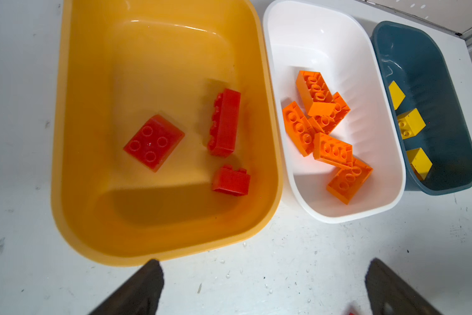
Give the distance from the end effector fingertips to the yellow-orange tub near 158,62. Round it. 23 centimeters.
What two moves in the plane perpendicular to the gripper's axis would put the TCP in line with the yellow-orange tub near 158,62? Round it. 11 centimeters left, 6 centimeters up.
